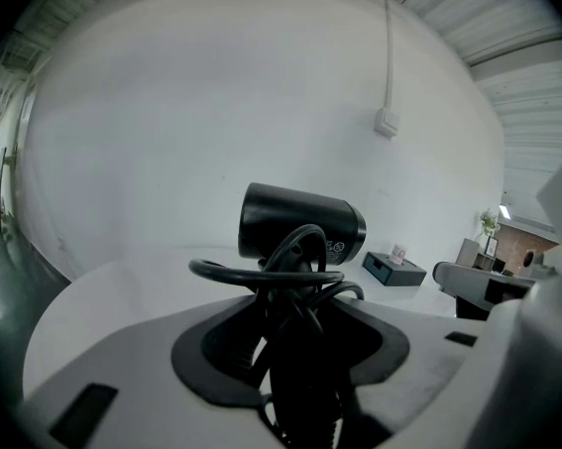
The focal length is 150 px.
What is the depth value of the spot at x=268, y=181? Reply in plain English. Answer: It's roughly 467 mm from the lens.
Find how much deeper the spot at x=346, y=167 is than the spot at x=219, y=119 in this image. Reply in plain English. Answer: My estimate is 70 mm.
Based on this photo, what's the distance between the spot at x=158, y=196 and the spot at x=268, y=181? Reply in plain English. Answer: It comes to 393 mm.
